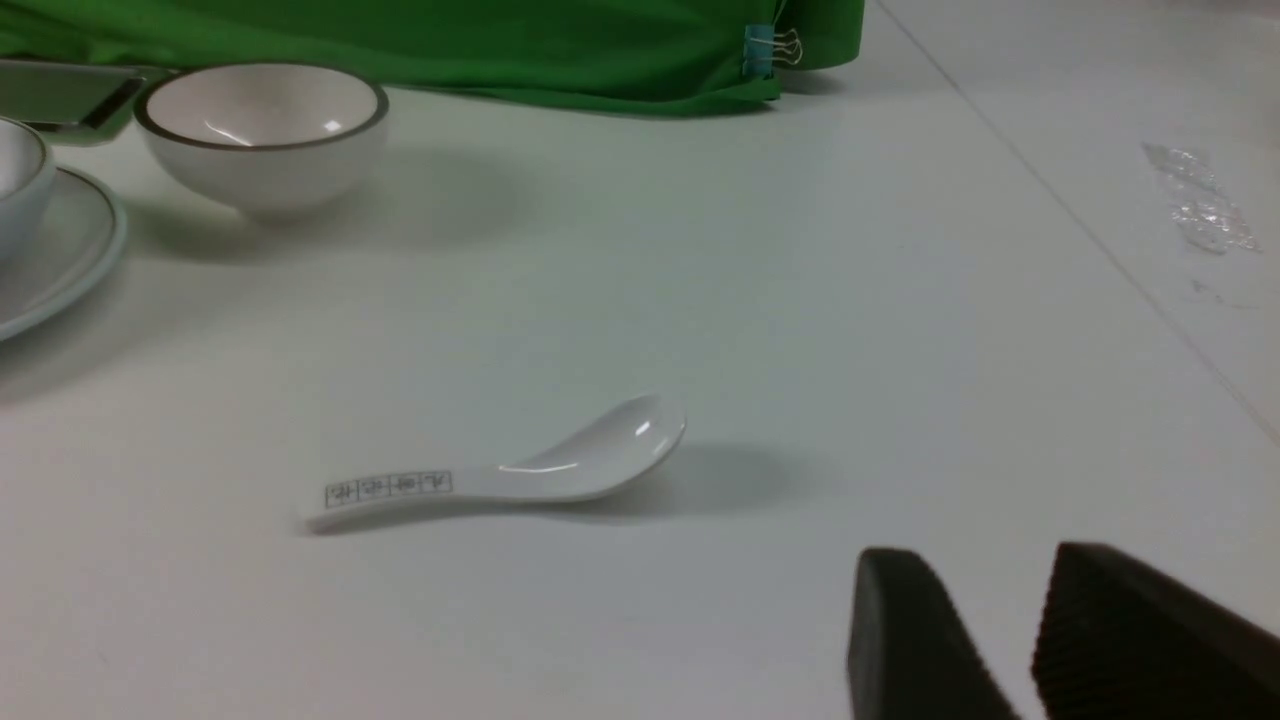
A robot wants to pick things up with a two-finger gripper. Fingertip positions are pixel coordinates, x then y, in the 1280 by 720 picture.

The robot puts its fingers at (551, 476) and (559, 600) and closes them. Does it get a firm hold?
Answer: No

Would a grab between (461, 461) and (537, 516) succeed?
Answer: No

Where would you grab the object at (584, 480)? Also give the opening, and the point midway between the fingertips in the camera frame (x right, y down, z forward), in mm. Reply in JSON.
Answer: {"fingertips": [[496, 451], [500, 528]], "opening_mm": 39, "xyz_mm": [-56, 39, 319]}

